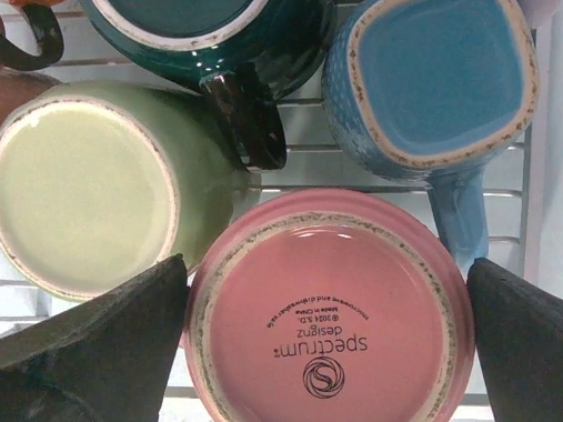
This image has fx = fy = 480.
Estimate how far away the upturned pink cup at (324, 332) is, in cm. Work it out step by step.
Actual size ≈ 8.0 cm
Edge pixels: (191, 294), (470, 374)
Apparent size = sqrt((470 - 191)^2 + (374 - 294)^2) = 290 px
Distance from the camera = focal length * actual size / apparent size = 480 * 8.0 / 290 = 13.2 cm
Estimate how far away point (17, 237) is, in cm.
16.9
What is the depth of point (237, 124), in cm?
18.0
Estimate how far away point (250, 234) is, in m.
0.130
